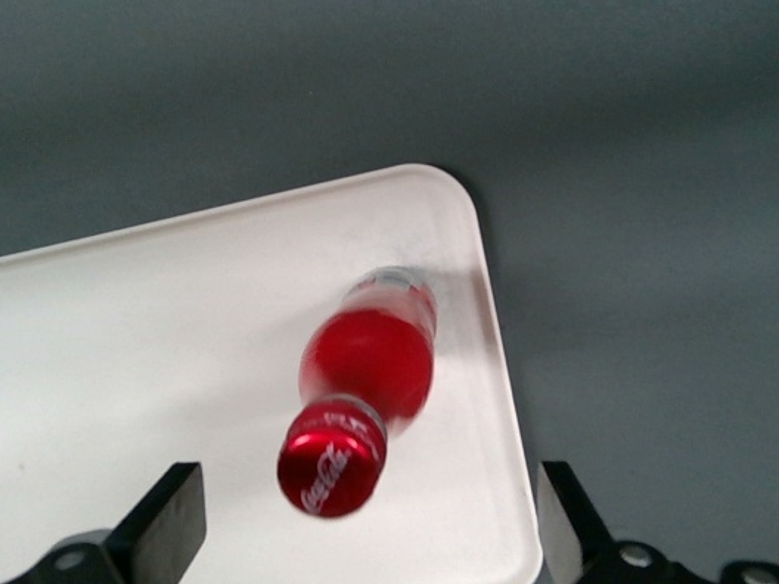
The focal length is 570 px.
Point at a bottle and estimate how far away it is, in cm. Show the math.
Position in the image: (366, 372)
Endpoints: (300, 376), (420, 406)
Size in pixels = √((420 - 300)² + (406 - 376)²) = 124 px
Physical size ≈ 4.4 cm
Distance from the camera = focal length · physical size / size in pixels = 570 · 4.4 / 124 = 20.2 cm
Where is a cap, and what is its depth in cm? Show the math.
Position in the image: (332, 453)
Endpoints: (311, 514), (354, 398)
Size in pixels = √((354 - 311)² + (514 - 398)²) = 124 px
Physical size ≈ 3.2 cm
Distance from the camera = focal length · physical size / size in pixels = 570 · 3.2 / 124 = 14.7 cm
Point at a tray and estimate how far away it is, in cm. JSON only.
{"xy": [104, 359], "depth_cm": 32.9}
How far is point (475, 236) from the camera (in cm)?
30.7
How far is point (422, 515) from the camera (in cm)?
33.9
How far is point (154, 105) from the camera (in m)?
0.305
